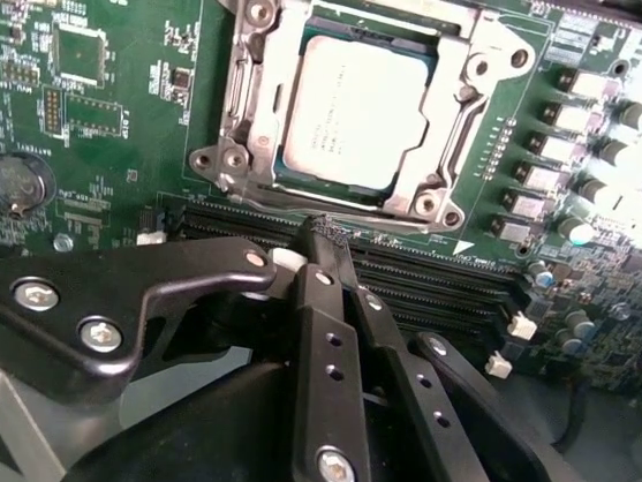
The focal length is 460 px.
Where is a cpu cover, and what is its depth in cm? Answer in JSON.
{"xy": [262, 82], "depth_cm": 14.5}
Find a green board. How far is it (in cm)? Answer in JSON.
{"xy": [135, 93], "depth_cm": 15.6}
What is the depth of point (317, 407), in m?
0.073
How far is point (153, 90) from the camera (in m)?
0.155
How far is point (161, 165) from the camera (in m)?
0.168
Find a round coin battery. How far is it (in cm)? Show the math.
Location: (15, 183)
Edge pixels: (14, 152), (29, 211)
Apparent size = √((29 - 14)² + (211 - 152)²) = 61 px
Physical size ≈ 2.2 cm
Distance from the camera = focal length · physical size / apparent size = 460 · 2.2 / 61 = 16.6 cm
